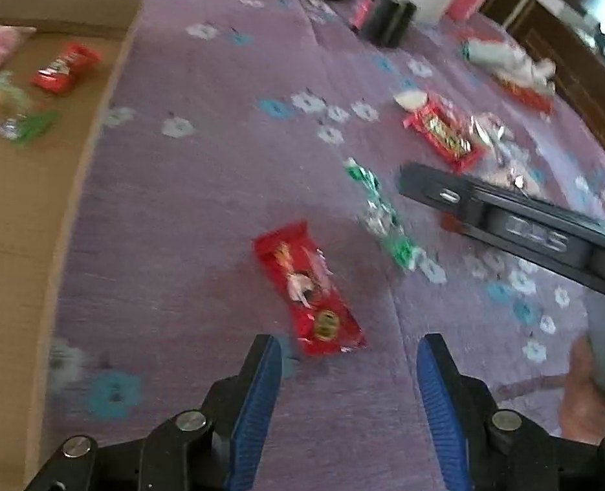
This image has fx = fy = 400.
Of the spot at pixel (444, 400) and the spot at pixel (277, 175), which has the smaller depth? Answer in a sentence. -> It looks like the spot at pixel (444, 400) is nearer.
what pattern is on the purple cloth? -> white and blue flowers
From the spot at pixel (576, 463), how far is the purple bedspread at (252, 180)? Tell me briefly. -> About 20.1 cm.
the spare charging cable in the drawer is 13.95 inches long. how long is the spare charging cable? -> the spare charging cable is 13.95 inches long.
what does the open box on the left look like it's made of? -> it looks like it's made of brown cardboard.
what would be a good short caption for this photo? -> gripper reaching for wrapped candy
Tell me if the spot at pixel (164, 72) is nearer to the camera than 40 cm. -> Yes
